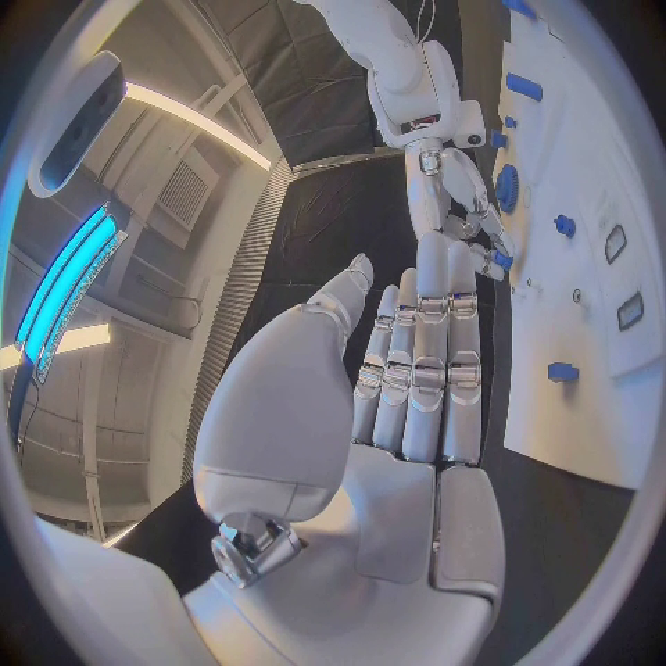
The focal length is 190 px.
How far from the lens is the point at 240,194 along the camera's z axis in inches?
67.83

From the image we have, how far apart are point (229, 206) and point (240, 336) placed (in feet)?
4.75

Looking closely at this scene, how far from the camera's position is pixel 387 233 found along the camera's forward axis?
0.82 meters

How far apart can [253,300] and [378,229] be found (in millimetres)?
844

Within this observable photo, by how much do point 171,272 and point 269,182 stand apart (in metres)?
1.26

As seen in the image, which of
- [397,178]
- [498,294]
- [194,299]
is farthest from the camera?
[194,299]

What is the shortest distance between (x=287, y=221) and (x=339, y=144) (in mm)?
556

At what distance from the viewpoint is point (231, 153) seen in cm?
180.6

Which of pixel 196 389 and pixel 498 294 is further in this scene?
pixel 196 389

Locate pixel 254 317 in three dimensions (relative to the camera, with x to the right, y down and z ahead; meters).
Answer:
(-0.513, -0.095, 1.114)

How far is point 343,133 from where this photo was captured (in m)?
0.94

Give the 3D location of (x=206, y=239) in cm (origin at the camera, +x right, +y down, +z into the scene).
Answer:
(-142.0, -84.4, 166.1)

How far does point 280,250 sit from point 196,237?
1.36m

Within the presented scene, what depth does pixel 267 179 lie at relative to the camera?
1579 mm

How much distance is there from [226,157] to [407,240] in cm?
259.4

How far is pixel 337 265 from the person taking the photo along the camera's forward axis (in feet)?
2.97

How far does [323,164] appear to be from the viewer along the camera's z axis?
1180mm

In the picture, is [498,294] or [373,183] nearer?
[498,294]

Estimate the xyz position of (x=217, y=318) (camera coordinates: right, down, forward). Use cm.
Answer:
(-94.7, -11.1, 131.8)

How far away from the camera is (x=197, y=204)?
1.58 m

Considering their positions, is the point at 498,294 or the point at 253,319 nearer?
the point at 498,294

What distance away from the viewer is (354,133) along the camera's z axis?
3.025ft

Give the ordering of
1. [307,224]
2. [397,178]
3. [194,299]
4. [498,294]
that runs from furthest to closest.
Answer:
[194,299] → [307,224] → [397,178] → [498,294]
